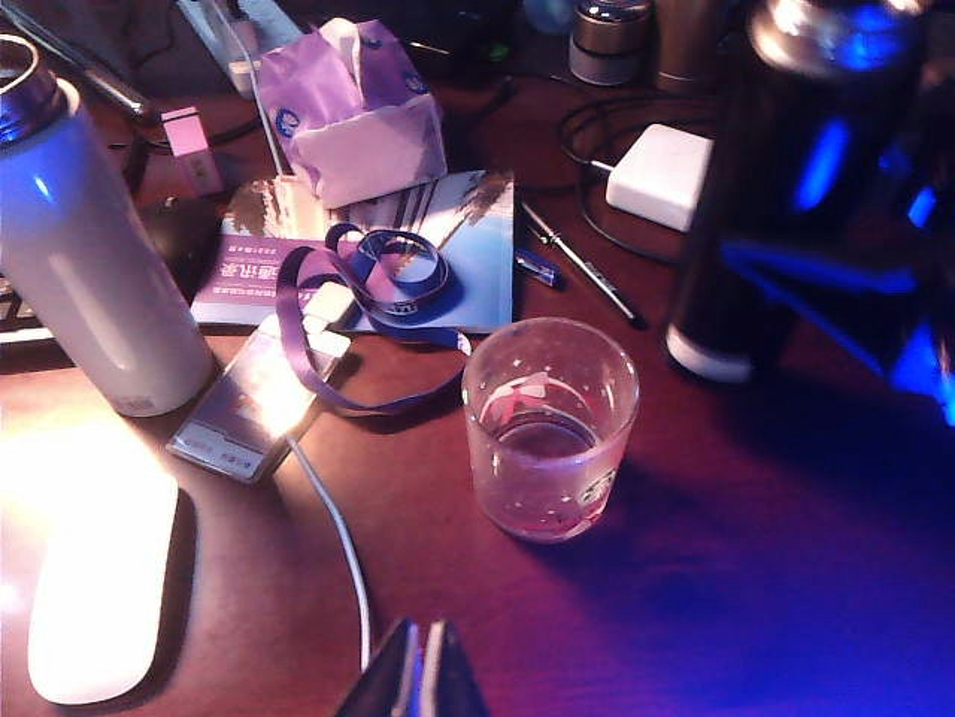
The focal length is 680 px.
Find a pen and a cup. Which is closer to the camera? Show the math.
Pen: pixel (545, 232), depth ≈ 48.1 cm
Cup: pixel (548, 384), depth ≈ 35.4 cm
Compare the depths: 35.4 < 48.1
Closer to the camera: cup
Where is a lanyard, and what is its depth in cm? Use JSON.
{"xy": [385, 247], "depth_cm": 46.1}
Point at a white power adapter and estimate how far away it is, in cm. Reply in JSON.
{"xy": [654, 182], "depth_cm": 48.0}
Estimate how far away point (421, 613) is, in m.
0.327
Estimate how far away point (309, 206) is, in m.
0.492
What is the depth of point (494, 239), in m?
0.467
